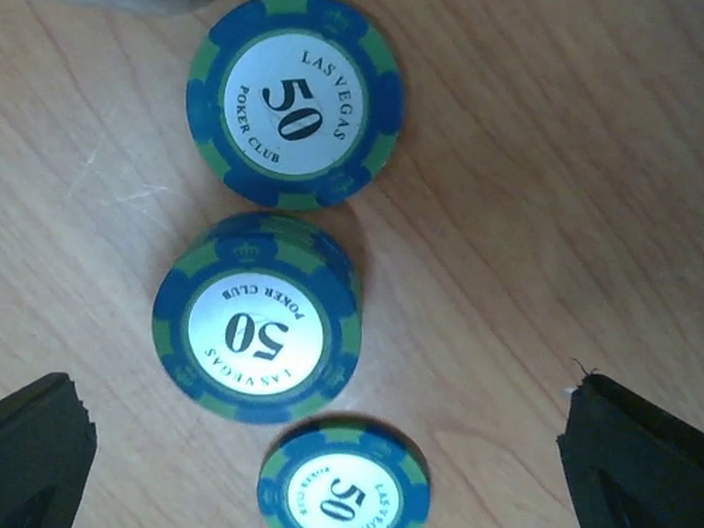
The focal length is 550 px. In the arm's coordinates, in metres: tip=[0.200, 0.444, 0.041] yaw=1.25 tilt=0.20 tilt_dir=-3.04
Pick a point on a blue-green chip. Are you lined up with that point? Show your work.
Blue-green chip: pixel (342, 480)
Where the gripper would land: (327, 372)
Offset right in the picture ≈ 0.002 m
Offset up in the picture ≈ -0.036 m
Picture right, in the arm's axes = (cos(yaw), sin(yaw)) = (cos(1.25), sin(1.25)) = (0.315, 0.949)
Picture up, in the arm's axes = (-sin(yaw), cos(yaw)) = (-0.949, 0.315)
Move = offset right × picture right + offset up × picture up = 0.002 × (0.315, 0.949) + (-0.036) × (-0.949, 0.315) = (0.035, -0.009) m
Goal = tip + move = (0.200, 0.444) + (0.035, -0.009) = (0.235, 0.435) m
Distance to move = √(0.035² + (-0.009)²) = 0.036 m
Lined up (within 0.02 m)? 0.036 ≥ 0.02, so no
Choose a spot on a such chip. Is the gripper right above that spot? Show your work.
Such chip: pixel (255, 325)
Where the gripper would land: (327, 372)
Offset right in the picture ≈ -0.014 m
Offset up in the picture ≈ 0.009 m
Picture right, in the arm's axes = (cos(yaw), sin(yaw)) = (cos(1.25), sin(1.25)) = (0.315, 0.949)
Picture up, in the arm's axes = (-sin(yaw), cos(yaw)) = (-0.949, 0.315)
Move = offset right × picture right + offset up × picture up = -0.014 × (0.315, 0.949) + 0.009 × (-0.949, 0.315) = (-0.013, -0.010) m
Goal = tip + move = (0.200, 0.444) + (-0.013, -0.010) = (0.187, 0.434) m
Distance to move = √((-0.013)² + (-0.010)²) = 0.016 m
Lined up (within 0.02 m)? 0.016 < 0.02, so yes
